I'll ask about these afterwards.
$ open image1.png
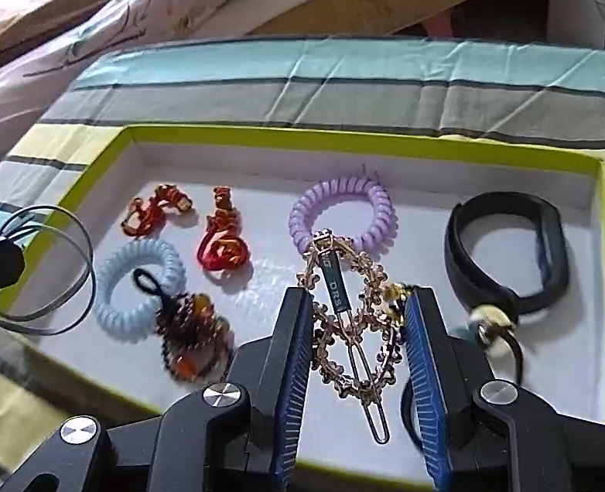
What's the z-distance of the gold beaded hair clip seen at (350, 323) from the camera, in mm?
134 mm.

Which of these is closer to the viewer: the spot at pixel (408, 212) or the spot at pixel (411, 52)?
The spot at pixel (408, 212).

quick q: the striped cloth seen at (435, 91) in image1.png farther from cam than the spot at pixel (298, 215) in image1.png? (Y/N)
Y.

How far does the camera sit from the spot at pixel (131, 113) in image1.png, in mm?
359 mm.

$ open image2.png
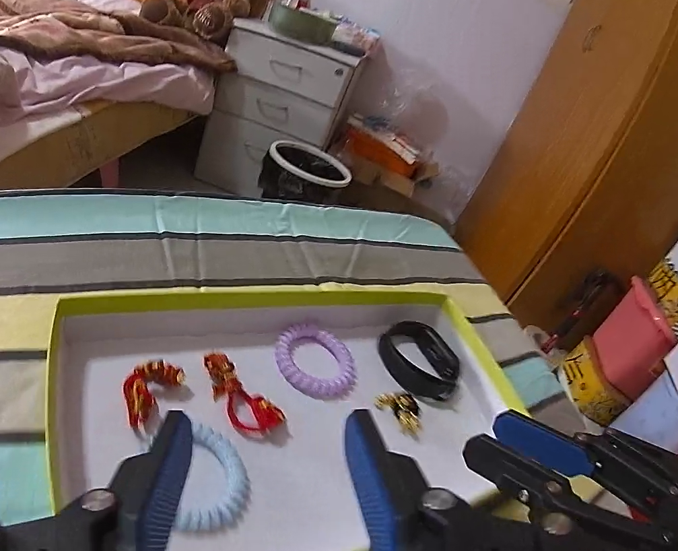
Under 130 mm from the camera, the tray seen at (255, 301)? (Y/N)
N.

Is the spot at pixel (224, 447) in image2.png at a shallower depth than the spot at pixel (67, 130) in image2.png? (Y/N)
Y.

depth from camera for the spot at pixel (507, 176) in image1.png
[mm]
211 mm.

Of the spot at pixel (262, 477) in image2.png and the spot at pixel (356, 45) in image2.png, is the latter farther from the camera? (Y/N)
Y.

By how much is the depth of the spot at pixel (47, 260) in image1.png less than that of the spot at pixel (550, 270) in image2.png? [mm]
700 mm.

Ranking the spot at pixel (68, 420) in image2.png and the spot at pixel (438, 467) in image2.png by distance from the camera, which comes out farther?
The spot at pixel (438, 467) in image2.png.

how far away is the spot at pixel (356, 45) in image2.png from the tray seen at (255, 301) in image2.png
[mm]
1217 mm.

